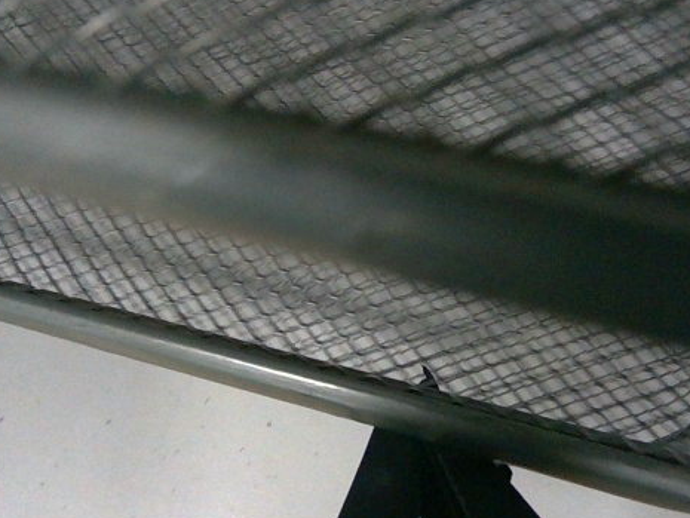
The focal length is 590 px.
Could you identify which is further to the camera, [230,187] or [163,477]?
[163,477]

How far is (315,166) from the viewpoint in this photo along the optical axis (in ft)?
0.320

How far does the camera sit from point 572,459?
0.259ft

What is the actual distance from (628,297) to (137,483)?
14.4 cm

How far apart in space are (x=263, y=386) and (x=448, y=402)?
0.087ft

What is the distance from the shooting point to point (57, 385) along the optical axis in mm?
177

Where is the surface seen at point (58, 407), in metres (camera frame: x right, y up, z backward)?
(-0.087, -0.045, -0.177)

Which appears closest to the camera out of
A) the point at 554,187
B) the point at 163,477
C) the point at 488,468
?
the point at 488,468

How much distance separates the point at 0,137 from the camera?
102 mm

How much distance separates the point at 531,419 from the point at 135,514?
0.133m

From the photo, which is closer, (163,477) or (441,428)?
(441,428)

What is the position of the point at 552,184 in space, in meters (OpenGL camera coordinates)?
(0.034, 0.012, -0.096)

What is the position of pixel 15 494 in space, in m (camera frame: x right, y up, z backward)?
(-0.099, -0.071, -0.175)

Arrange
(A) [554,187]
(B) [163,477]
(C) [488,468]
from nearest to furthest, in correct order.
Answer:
(C) [488,468], (A) [554,187], (B) [163,477]

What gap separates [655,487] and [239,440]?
0.382ft

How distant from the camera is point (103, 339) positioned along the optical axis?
92 millimetres

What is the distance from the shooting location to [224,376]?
0.087 metres

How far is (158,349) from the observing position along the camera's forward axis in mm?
89

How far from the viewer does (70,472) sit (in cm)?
17.4

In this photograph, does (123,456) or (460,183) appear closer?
(460,183)

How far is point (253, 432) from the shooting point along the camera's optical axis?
0.167 metres

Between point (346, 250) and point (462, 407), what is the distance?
0.031 meters

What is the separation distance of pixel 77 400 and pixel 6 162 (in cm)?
9.7
